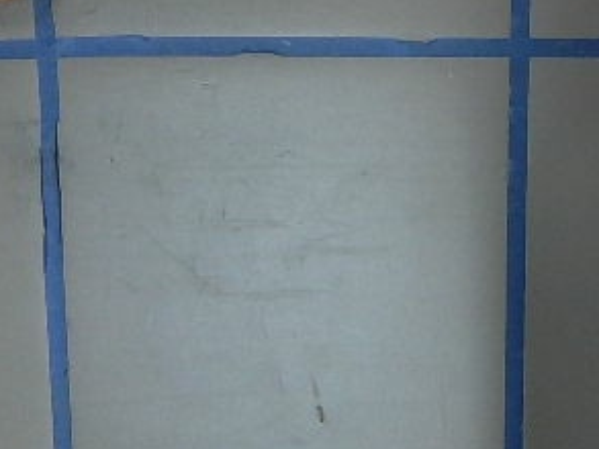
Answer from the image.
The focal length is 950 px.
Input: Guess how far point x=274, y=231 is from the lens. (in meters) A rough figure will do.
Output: 0.50 m
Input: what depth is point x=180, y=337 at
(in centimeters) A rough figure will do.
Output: 52 cm
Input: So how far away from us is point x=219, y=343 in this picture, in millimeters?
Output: 520 mm
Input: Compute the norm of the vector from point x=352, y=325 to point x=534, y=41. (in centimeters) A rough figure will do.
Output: 18 cm
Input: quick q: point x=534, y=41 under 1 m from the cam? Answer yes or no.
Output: Yes
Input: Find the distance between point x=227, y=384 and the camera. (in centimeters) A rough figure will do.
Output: 52 cm
